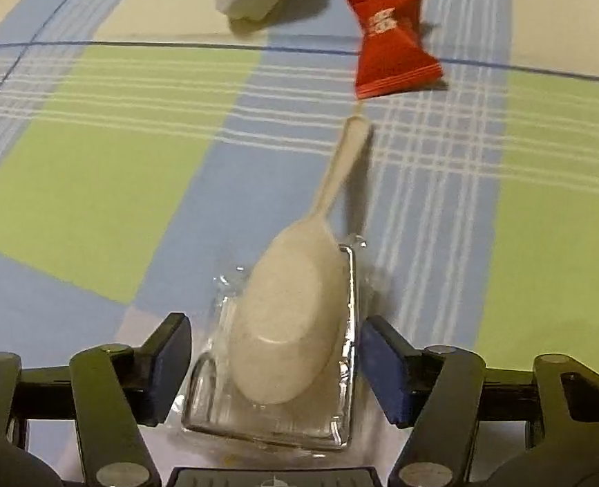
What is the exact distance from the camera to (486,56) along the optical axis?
256 mm

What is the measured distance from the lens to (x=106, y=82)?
12.25 inches

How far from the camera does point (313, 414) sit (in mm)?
146

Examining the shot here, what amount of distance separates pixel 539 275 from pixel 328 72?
15.7cm

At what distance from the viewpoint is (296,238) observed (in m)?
0.16

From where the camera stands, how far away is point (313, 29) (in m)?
0.29

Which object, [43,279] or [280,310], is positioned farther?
[43,279]

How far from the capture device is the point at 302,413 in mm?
147

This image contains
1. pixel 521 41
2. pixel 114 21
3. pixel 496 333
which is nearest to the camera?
pixel 496 333

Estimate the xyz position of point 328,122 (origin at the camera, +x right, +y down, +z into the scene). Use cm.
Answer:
(1.5, -6.0, 25.5)

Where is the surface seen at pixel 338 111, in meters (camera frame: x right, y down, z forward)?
(0.020, -0.067, 0.257)

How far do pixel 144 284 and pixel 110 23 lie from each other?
231 mm

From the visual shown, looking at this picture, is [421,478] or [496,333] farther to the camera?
[496,333]

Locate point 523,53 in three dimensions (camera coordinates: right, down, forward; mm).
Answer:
(124, -101, 252)

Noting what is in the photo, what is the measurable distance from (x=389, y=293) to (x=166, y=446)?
10.3cm

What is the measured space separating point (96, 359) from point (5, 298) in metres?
0.18

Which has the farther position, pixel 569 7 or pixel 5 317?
pixel 569 7

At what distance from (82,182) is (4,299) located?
0.08 metres

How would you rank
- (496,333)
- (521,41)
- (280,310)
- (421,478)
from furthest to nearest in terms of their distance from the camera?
(521,41) → (496,333) → (280,310) → (421,478)

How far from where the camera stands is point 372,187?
23.1cm

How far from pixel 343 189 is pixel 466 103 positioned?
79 mm

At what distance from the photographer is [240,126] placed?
26.6 cm

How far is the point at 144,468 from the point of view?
61mm
